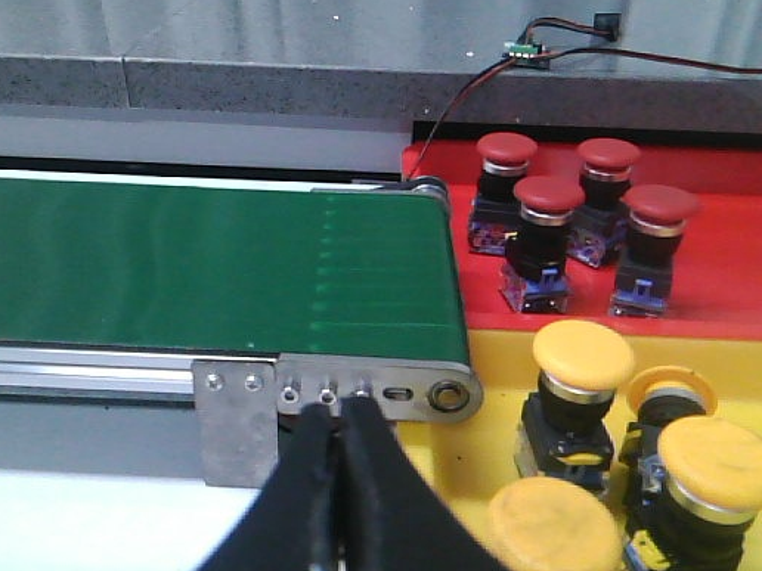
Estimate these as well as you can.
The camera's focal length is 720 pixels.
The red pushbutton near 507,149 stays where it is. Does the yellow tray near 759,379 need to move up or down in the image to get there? Up
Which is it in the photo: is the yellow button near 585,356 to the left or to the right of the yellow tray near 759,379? Left
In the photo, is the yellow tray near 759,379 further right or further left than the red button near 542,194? Right
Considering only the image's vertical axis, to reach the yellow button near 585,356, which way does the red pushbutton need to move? Down
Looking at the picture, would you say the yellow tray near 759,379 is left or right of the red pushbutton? Right
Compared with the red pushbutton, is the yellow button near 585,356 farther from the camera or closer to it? Closer
